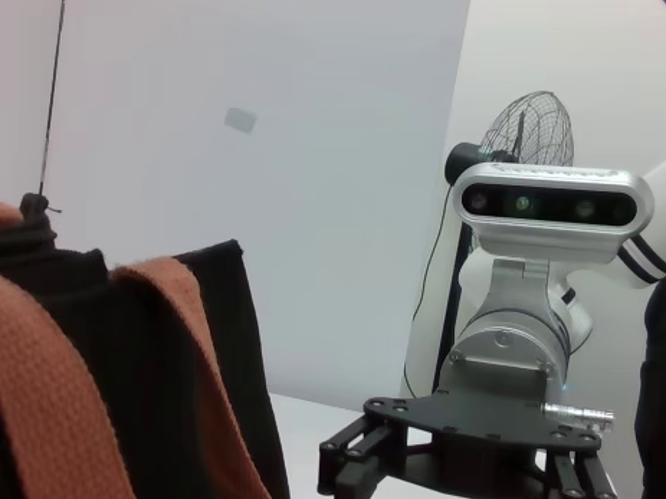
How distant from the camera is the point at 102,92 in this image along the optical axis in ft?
2.891

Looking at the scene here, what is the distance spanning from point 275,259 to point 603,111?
1438mm

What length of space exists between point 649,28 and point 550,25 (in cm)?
22.0

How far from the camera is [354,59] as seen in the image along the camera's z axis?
84.1cm

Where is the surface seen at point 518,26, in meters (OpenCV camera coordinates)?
(0.434, -0.523, 2.095)

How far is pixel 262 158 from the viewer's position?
868 mm

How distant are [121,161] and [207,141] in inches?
3.67

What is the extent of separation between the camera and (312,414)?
2.740ft

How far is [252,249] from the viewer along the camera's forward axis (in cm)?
88.1

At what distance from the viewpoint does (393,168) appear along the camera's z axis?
85.0 cm

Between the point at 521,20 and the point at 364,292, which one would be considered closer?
the point at 364,292

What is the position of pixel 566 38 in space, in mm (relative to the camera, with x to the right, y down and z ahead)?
(540, -492, 2083)

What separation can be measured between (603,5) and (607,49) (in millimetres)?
101

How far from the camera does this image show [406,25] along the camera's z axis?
0.829 meters

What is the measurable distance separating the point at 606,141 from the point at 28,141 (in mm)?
1566

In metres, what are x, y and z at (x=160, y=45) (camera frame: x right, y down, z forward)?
(-0.170, -0.201, 0.865)

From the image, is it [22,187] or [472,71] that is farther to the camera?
[472,71]

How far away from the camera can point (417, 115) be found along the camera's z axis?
0.840 meters

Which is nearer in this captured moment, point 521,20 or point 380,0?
point 380,0

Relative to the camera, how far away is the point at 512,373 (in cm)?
42.6

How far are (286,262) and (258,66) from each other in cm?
19.4
